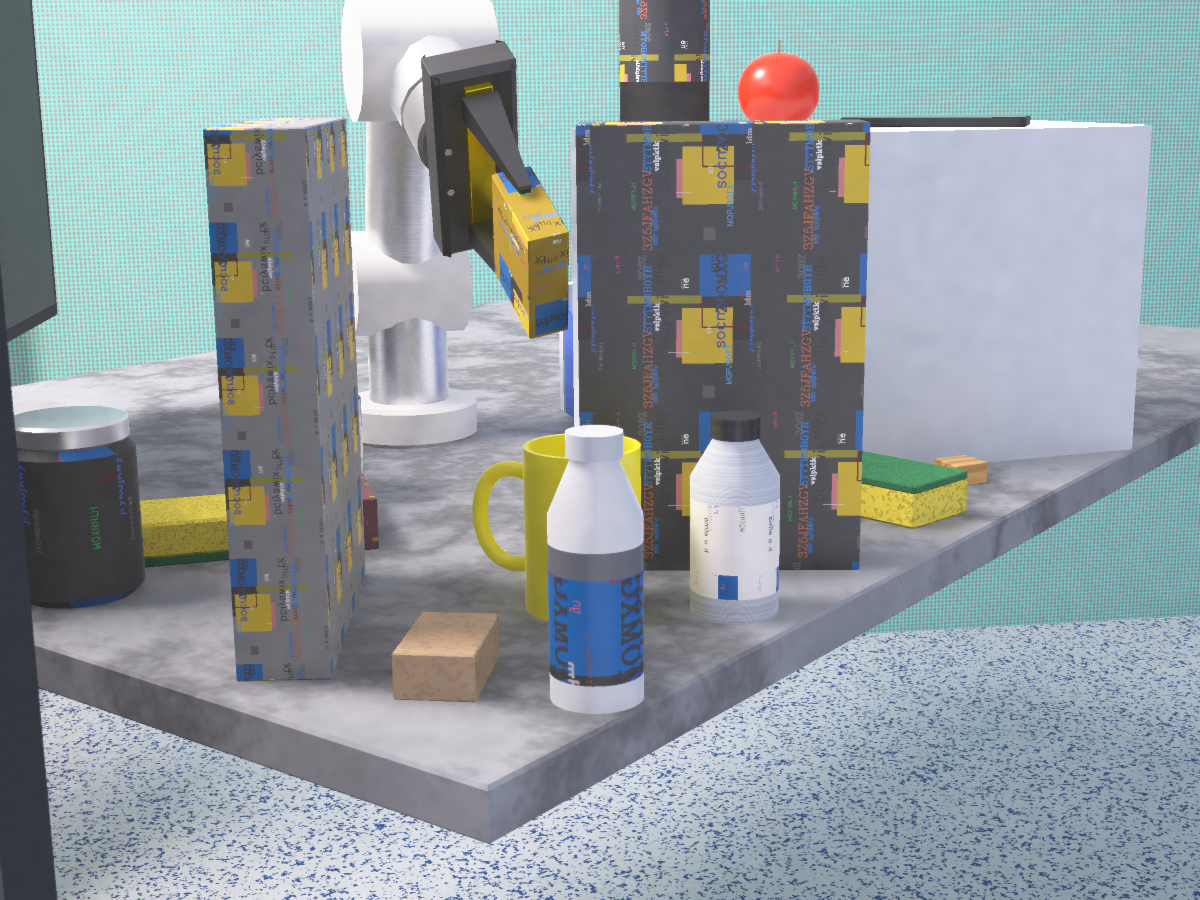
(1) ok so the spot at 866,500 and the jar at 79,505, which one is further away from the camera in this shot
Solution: The spot at 866,500
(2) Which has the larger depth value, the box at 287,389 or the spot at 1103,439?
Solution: The spot at 1103,439
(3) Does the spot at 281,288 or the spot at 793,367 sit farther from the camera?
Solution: The spot at 793,367
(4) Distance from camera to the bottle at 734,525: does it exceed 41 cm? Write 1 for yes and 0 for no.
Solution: 1
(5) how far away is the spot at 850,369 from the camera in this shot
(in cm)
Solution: Around 107.6 cm
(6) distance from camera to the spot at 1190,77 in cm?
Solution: Around 350.3 cm
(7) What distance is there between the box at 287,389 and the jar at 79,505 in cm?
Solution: Around 22.5 cm
